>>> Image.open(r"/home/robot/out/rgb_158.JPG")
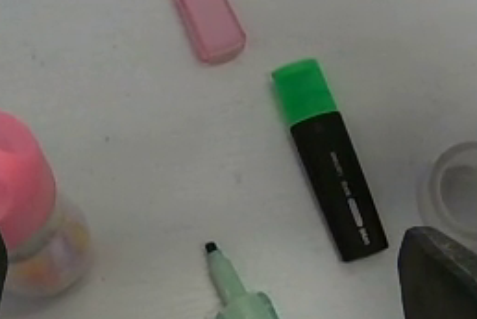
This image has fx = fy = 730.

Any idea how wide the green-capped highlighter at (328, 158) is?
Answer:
roughly 2.7 cm
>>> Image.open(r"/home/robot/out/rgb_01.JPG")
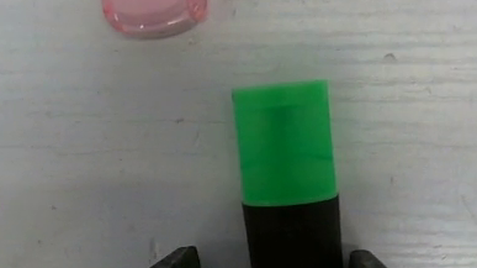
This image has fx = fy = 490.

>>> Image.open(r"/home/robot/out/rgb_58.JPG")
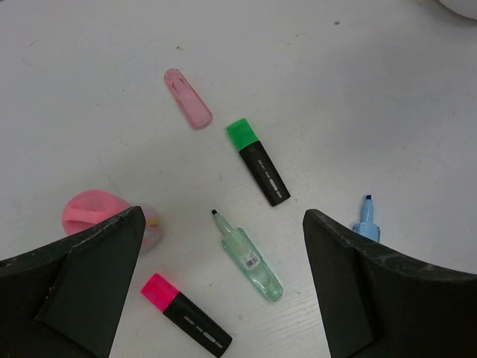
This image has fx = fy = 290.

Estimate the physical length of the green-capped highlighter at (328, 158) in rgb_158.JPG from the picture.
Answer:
roughly 10.4 cm
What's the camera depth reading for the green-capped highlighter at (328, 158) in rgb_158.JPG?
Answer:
roughly 35.9 cm
